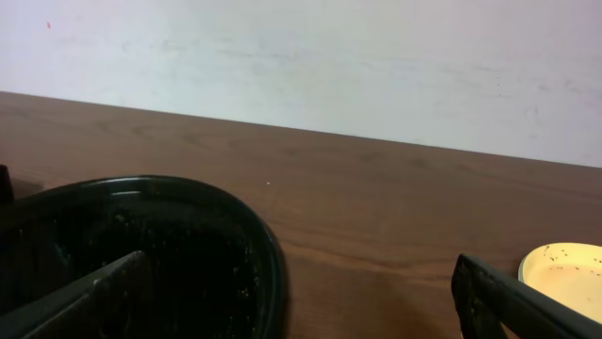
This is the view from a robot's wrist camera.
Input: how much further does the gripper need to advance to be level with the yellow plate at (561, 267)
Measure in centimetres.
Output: 17.3 cm.
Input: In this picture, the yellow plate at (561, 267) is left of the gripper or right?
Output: Right.
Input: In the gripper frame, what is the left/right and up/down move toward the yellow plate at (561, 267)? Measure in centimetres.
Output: 27.2 cm to the right, 15.4 cm down.
